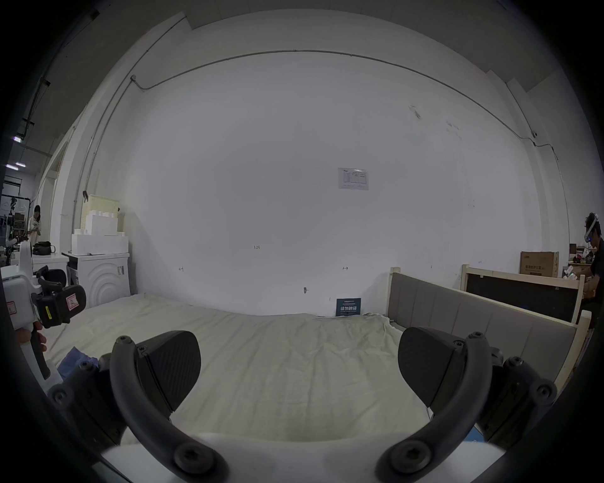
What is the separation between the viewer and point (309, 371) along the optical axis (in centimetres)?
55.2

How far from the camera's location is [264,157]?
1208mm

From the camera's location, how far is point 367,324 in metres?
0.945

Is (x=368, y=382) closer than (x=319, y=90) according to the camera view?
Yes

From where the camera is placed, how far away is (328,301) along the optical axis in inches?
46.44

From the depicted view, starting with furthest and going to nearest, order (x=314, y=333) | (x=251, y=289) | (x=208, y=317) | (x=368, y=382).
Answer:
(x=251, y=289) → (x=208, y=317) → (x=314, y=333) → (x=368, y=382)

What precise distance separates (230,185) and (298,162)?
20.58 inches

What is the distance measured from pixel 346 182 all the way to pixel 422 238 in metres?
0.724

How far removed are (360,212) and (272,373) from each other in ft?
3.549

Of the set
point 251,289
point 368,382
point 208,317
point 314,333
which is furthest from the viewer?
point 251,289

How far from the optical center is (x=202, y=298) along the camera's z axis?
3.884 feet

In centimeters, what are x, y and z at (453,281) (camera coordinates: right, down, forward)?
(132.0, 34.8, 117.1)

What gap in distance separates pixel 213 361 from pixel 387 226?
4.242 ft

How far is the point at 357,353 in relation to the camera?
65.0 centimetres

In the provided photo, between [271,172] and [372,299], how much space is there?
3.807 ft

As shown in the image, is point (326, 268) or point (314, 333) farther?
point (326, 268)

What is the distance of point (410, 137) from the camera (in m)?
1.195

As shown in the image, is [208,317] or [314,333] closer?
[314,333]

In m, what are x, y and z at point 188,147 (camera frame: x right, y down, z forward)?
(-0.997, -0.825, 1.214)

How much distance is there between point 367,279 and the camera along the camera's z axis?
1.181 meters

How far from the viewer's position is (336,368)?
56.4cm

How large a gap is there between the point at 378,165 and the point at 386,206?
0.322 m

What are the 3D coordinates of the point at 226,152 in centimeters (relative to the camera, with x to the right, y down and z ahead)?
(-59.3, -69.8, 121.0)
